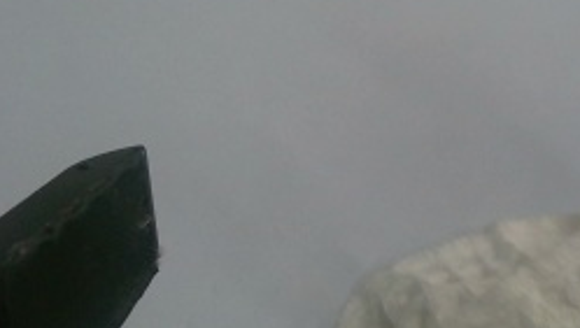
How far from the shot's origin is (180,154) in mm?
200

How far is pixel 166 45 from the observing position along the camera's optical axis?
228mm

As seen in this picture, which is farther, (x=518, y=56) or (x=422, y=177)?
(x=518, y=56)

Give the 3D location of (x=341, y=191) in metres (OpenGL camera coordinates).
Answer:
(0.019, -0.010, -0.188)

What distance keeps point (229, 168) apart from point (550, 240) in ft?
0.396

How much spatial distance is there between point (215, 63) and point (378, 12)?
0.079 m

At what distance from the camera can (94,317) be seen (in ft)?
0.242

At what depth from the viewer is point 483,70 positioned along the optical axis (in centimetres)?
21.2

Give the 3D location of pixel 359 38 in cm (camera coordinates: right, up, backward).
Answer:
(3.2, 5.7, -22.5)

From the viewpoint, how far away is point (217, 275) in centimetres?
17.6

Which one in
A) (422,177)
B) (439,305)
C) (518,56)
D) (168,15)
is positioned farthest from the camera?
(168,15)

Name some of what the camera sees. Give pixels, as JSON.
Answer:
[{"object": "crumpled white cloth", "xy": [504, 326]}]

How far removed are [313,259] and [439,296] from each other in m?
0.044

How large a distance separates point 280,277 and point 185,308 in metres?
0.032

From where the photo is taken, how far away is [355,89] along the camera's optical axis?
210 millimetres

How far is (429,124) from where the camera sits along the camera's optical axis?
0.657ft

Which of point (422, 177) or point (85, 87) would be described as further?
point (85, 87)

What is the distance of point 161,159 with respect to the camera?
7.86 inches
